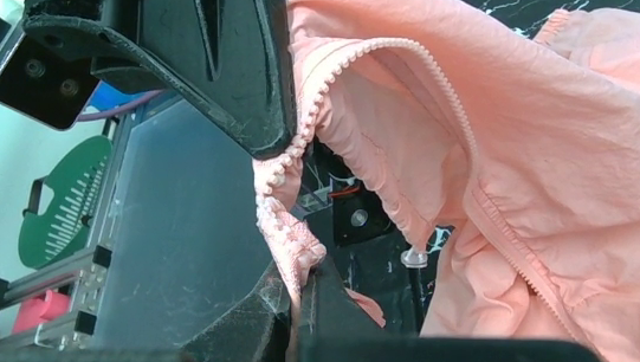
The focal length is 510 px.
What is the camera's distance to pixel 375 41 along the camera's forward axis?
0.15 metres

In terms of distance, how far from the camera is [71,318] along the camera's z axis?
0.74 m

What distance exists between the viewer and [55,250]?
126.9 centimetres

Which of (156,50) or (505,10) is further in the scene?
(505,10)

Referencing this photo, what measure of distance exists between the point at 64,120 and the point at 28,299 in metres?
0.75

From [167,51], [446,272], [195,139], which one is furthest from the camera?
[195,139]

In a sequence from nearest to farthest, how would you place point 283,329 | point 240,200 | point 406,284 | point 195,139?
point 283,329 → point 406,284 → point 240,200 → point 195,139

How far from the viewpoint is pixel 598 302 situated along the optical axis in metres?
0.32

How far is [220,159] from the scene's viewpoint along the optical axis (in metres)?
0.76

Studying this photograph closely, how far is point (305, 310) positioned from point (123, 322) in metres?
0.68

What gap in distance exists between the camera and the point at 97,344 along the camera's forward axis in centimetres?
71.0

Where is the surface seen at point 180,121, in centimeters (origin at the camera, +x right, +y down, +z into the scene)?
(-23.8, -10.1, 88.3)

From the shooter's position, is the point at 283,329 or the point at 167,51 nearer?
the point at 283,329

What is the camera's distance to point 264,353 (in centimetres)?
7.3

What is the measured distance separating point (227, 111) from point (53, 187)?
1367 millimetres

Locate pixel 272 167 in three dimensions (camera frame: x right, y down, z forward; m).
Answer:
(-0.013, -0.004, 0.140)

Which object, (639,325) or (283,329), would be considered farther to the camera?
(639,325)

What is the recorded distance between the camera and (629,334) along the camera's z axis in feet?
1.02

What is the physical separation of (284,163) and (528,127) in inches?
5.98

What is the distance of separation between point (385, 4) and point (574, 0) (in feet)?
1.46

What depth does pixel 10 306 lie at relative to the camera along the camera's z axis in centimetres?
90.3

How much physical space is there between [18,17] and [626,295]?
0.36 meters

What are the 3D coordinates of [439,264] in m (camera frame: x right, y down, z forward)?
(0.103, 0.072, 0.436)
